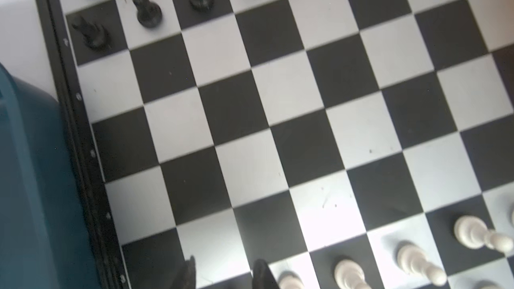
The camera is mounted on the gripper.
<question>For a robot that picked up the board at x=373, y=99, which way would it carry it to reach the white pawn at x=474, y=235, left or right in the frame? Answer in JSON.</question>
<answer>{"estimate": "right"}</answer>
<question>To get the board at x=373, y=99 onto the white pawn at x=474, y=235, is the required image direction down or up? Answer in JSON.</question>
<answer>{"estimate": "down"}</answer>
<question>Is advancing the gripper 8 cm too little to take its fingertips up to the white pawn at x=474, y=235? Answer in JSON.</question>
<answer>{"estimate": false}</answer>
